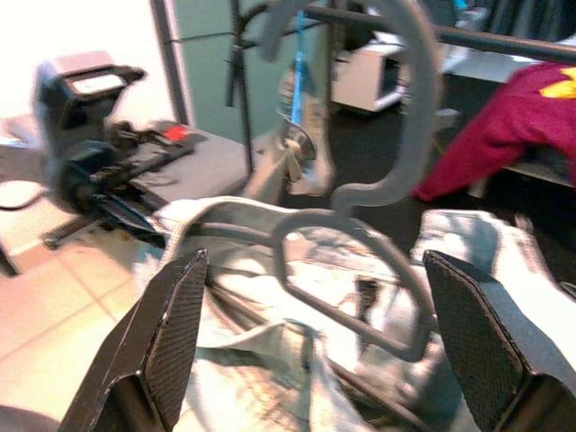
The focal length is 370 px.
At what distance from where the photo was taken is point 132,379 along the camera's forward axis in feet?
0.213

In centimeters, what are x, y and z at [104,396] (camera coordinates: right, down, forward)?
(-3.2, 3.2, 6.3)

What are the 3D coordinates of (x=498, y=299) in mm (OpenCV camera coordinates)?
(47, 20, 81)

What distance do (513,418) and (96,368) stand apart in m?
0.081

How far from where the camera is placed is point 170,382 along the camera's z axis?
7.6cm

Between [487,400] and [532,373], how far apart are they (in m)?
0.017

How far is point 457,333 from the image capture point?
9.1cm

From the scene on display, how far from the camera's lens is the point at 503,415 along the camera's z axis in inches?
2.87

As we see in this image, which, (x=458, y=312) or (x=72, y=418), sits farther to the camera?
(x=458, y=312)

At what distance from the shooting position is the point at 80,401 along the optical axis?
0.211 ft

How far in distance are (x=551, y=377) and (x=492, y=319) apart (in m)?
0.014

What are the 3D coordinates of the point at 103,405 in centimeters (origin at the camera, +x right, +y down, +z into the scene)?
(-3.1, 3.3, 6.2)

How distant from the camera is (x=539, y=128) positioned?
1.014 meters

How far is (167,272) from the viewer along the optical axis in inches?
3.66

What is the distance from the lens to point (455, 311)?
9.2 centimetres

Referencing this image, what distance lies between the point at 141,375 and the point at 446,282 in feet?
0.249

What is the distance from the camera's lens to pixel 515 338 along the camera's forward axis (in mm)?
71
